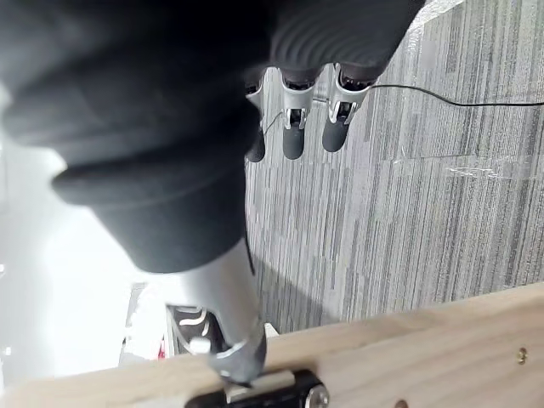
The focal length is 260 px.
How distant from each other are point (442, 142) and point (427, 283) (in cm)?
43.4

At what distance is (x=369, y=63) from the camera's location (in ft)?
0.251

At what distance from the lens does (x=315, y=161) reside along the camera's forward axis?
1.332m

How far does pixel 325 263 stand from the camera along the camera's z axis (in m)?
1.250

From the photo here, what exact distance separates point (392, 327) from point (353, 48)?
4.02 inches

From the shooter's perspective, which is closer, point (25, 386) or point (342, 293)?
point (25, 386)

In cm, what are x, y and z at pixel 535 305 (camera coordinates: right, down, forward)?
(14.1, 4.8, 13.1)

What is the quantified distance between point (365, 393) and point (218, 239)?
0.290 feet

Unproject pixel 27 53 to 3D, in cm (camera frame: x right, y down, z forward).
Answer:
(-3.4, -2.3, 3.5)

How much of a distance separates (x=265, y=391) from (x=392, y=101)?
3.472ft

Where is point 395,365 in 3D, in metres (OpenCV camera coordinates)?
(0.051, 0.060, 0.101)

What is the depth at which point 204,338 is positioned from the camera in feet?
0.234

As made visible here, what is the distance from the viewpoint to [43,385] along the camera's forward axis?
69 millimetres

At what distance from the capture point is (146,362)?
0.289 feet

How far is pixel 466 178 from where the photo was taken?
2.315ft

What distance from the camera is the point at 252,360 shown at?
0.261ft

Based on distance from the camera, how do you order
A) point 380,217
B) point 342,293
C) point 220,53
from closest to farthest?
point 220,53, point 380,217, point 342,293

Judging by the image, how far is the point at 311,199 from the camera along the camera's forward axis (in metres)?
1.370

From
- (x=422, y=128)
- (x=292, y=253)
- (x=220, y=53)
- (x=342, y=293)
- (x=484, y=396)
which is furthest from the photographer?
(x=292, y=253)

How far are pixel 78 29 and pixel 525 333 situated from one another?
0.657ft

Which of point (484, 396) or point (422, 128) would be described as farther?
point (422, 128)

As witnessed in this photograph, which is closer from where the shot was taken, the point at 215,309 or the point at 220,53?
the point at 220,53

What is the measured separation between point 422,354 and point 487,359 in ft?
0.131
